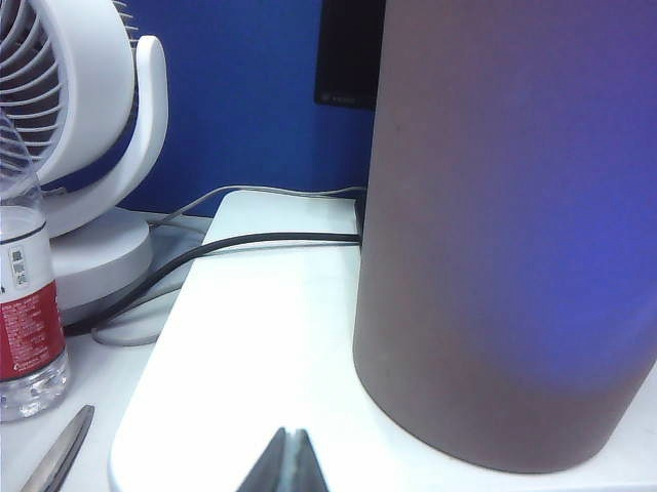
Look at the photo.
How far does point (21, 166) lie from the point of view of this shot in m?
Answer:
The camera is 0.284 m from point (21, 166).
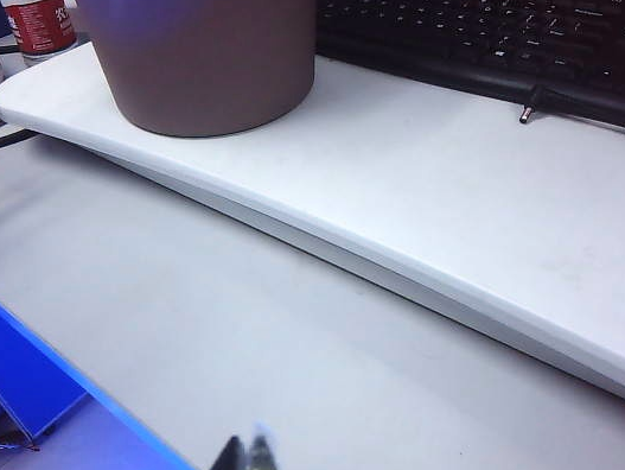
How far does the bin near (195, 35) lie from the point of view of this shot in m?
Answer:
The camera is 0.344 m from the bin near (195, 35).
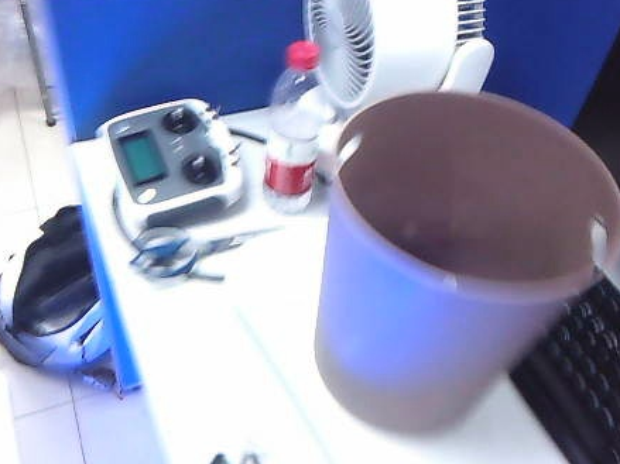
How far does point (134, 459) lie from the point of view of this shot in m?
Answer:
The camera is 1.399 m from point (134, 459).
